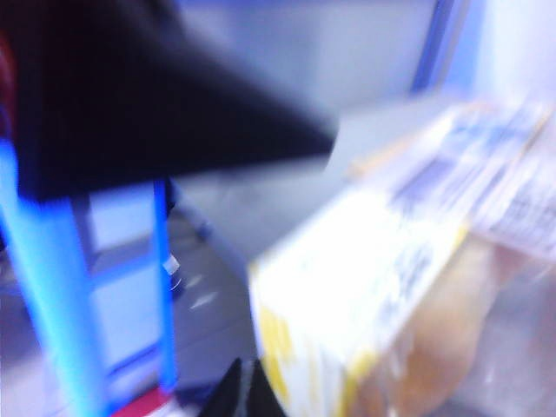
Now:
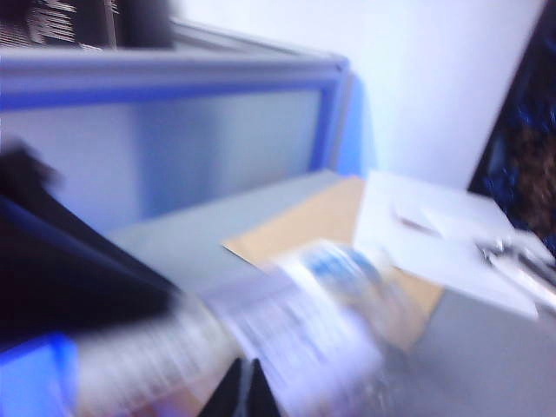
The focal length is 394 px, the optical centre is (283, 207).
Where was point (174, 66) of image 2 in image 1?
out of view
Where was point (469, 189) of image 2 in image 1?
out of view
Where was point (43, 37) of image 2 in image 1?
out of view
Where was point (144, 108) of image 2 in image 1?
[239, 14]
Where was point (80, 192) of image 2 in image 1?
hidden
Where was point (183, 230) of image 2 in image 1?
hidden
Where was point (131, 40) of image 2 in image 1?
out of view
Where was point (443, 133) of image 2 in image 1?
out of view
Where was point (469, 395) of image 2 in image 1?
out of view
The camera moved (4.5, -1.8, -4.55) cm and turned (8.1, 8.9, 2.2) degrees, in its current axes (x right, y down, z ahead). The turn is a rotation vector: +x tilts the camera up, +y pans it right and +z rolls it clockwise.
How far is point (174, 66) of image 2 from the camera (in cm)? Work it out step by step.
Same point in image 1: out of view, so can't triangulate
Depth ≈ 43.4 cm
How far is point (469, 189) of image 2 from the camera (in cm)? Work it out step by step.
Same point in image 1: out of view, so can't triangulate
Depth ≈ 49.2 cm
